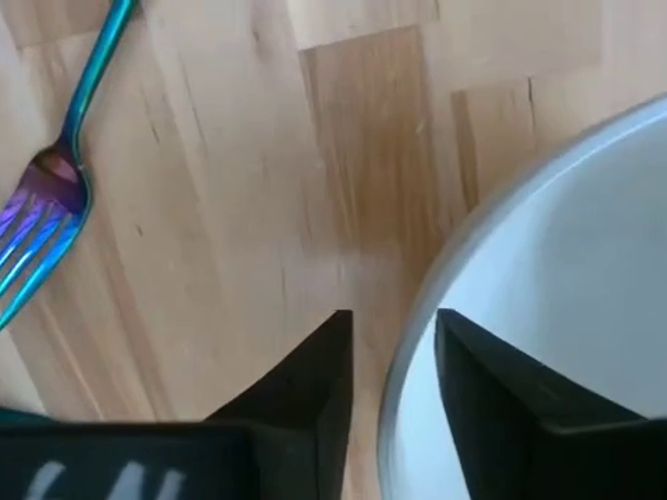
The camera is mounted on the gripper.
Comparing the spot at (234, 99) with the spot at (456, 339), the object at greater depth is the spot at (234, 99).
By my estimate, the spot at (178, 107) is 0.145 m from the camera.
From the lens, the bowl at (627, 264) is about 0.130 m away.
Relative to the spot at (432, 309), the spot at (367, 71) is further back by 0.029 m.
